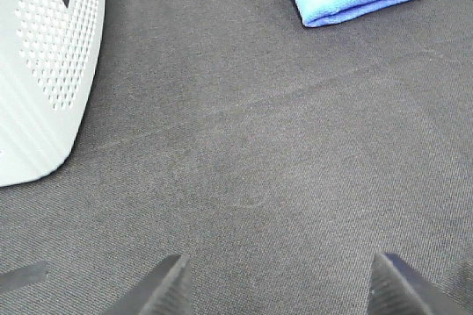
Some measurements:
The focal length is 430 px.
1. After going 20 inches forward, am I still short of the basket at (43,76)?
No.
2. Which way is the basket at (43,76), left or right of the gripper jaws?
Left.
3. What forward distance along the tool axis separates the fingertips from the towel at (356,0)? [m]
0.429 metres.
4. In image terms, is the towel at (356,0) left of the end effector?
No.
